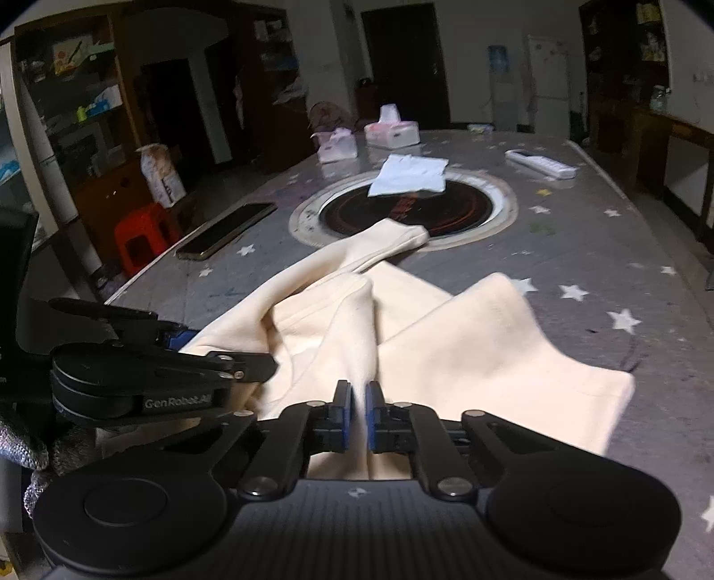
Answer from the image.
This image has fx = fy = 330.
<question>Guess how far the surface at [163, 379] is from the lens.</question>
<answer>Approx. 120 mm.</answer>
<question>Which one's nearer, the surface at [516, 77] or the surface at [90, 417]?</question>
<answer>The surface at [90, 417].</answer>
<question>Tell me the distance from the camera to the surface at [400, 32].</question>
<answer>Approx. 3317 mm.</answer>
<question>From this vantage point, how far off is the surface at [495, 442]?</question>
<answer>Approx. 71 mm.</answer>
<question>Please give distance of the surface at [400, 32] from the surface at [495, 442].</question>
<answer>Approx. 5032 mm.</answer>
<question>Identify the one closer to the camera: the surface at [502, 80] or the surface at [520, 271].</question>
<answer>The surface at [520, 271].</answer>
